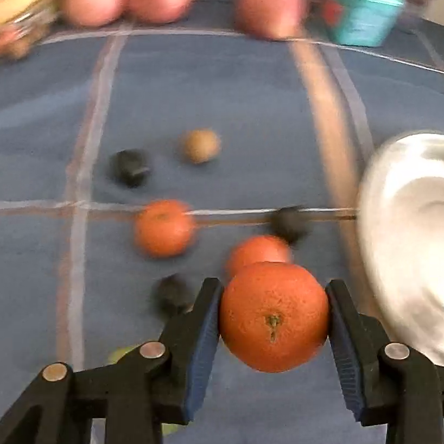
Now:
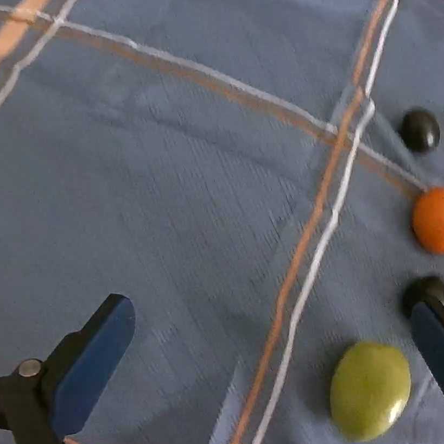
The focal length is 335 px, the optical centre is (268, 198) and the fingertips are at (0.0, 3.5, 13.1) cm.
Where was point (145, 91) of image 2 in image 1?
out of view
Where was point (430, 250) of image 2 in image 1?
[162, 258]
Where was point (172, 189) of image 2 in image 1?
out of view
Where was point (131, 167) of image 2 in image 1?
out of view
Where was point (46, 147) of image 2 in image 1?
out of view
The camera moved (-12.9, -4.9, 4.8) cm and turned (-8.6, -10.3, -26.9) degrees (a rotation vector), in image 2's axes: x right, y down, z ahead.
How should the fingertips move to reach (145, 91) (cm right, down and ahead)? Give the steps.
Same point in image 1: out of view, so can't triangulate
Depth by eye ≈ 16.8 cm
Right of the camera ≈ -6.8 cm
Down from the camera ≈ -5.8 cm
Offset = (right, down, depth) - fingertips = (-6.8, -5.8, 16.8) - (0.0, 3.5, 13.1) = (-6.8, -9.3, 3.7) cm
If I closed now, would that point be between the fingertips? no
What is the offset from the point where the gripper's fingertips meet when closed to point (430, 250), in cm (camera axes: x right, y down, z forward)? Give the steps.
Same point in image 1: (162, 258)
Lens distortion: too large to triangulate
Depth by eye ≈ 17.7 cm
Right of the camera ≈ 9.4 cm
Down from the camera ≈ 3.1 cm
Offset = (right, down, depth) - fingertips = (9.4, 3.1, 17.7) - (0.0, 3.5, 13.1) = (9.4, -0.4, 4.6) cm
If I closed now, would that point be between the fingertips? no
